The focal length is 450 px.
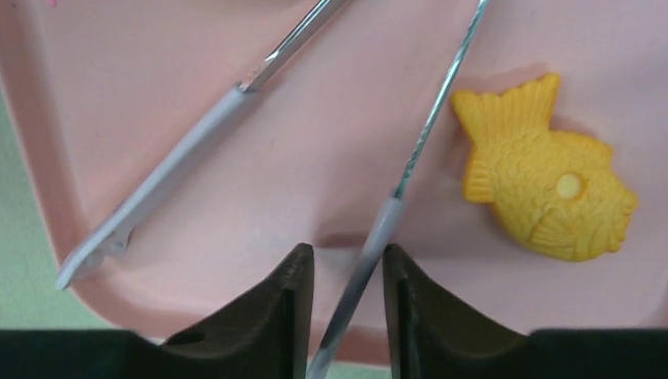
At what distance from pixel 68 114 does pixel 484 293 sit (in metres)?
0.155

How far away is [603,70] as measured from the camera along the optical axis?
120mm

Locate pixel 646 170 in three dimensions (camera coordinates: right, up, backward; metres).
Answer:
(0.092, 0.006, -0.128)

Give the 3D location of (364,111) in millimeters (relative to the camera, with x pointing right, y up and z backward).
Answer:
(9, 24, -137)

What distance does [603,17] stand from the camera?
0.116 meters

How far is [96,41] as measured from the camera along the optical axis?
14.4cm

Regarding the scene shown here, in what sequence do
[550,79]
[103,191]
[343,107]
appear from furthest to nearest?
[103,191] → [343,107] → [550,79]

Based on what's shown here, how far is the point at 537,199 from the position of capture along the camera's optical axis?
0.395 ft

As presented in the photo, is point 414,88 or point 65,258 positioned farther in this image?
point 65,258

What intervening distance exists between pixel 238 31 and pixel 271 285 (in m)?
0.076

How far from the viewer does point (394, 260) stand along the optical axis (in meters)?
0.123

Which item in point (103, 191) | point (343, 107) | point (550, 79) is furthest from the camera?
point (103, 191)

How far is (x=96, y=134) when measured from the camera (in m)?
0.157

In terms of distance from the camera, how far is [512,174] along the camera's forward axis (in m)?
0.121

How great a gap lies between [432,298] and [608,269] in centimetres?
8.4

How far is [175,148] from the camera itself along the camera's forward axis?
0.150 meters

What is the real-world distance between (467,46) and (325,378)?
13.9 centimetres

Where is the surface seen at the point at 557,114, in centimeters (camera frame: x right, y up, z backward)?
(6.4, 2.2, -12.7)

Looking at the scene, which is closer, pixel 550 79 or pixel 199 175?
pixel 550 79

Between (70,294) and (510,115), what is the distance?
18.7 centimetres

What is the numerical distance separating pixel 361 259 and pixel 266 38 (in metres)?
0.073

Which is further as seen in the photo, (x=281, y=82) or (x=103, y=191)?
(x=103, y=191)

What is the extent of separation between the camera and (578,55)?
12.0 cm
